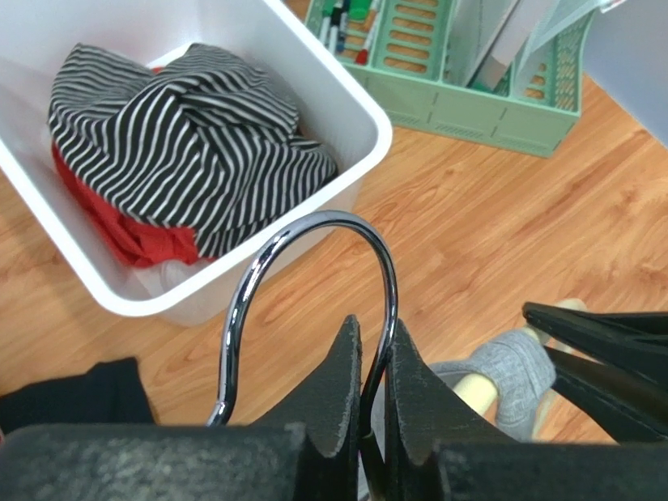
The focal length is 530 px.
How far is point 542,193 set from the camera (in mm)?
634

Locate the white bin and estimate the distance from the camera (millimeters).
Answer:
(370, 131), 474 millimeters

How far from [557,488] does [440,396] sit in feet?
0.197

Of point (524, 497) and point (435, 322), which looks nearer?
point (524, 497)

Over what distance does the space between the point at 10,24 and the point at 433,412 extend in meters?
0.589

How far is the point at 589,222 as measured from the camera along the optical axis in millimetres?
621

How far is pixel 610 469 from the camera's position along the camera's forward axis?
0.101 ft

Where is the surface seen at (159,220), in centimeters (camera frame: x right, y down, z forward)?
(-14.3, -2.4, 44.9)

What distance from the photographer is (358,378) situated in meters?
0.100

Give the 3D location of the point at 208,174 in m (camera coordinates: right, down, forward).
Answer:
(-0.098, -0.060, 0.426)

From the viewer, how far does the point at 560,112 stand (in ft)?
1.864

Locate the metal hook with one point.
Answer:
(261, 265)

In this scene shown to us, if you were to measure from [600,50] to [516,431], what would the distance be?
685mm

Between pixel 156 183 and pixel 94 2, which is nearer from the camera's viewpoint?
pixel 156 183

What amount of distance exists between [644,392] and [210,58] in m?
0.450

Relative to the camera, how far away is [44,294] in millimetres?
572

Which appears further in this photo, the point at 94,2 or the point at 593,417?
the point at 94,2

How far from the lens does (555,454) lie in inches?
1.25

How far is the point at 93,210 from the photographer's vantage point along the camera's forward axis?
1.748 ft
